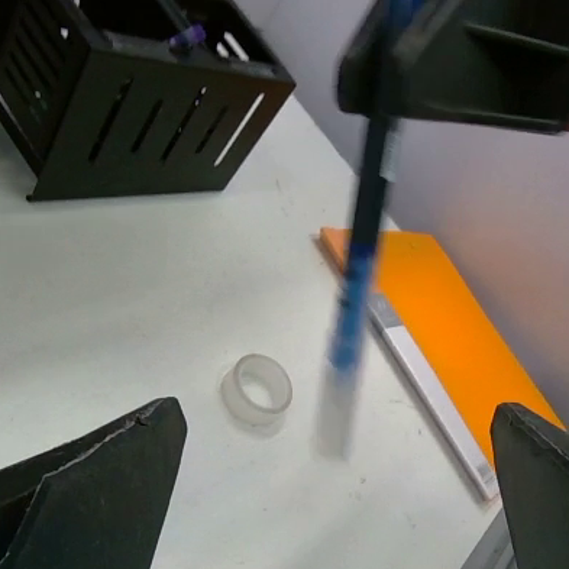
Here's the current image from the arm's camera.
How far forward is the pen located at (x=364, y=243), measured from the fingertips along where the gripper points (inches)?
1.5 inches.
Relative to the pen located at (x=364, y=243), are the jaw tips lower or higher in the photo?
Lower.
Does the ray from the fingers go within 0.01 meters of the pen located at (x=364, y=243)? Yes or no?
No.
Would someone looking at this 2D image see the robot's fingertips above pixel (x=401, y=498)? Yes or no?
Yes.
